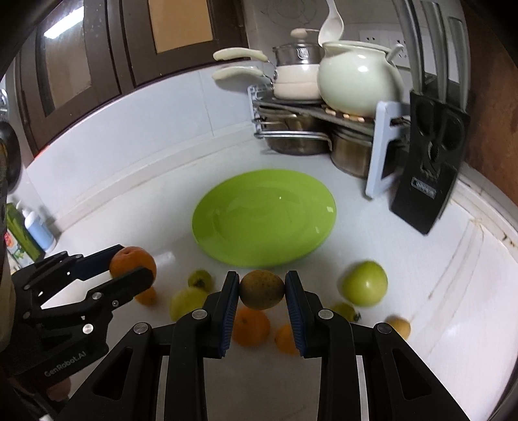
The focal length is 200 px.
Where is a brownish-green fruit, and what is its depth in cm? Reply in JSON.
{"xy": [261, 289], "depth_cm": 10.9}
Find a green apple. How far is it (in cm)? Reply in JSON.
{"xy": [365, 283], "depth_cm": 16.4}
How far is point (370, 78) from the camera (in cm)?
19.7
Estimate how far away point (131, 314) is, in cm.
20.6
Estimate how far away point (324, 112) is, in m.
0.302
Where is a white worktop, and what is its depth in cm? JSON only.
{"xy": [421, 291], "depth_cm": 17.7}
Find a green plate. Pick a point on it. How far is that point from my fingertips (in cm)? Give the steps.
Where the fingertips would meet: at (263, 277), depth ≈ 12.9 cm
Green plate: at (264, 217), depth ≈ 30.5 cm
Ahead = object depth - fingertip depth = 30.5 - 12.9 = 17.6 cm
Right of the fingertips ≈ 0.2 cm
Down from the fingertips ≈ -4.4 cm
Total distance = sqrt(ahead^2 + right^2 + down^2) = sqrt(17.6^2 + 0.2^2 + (-4.4)^2) = 18.1 cm
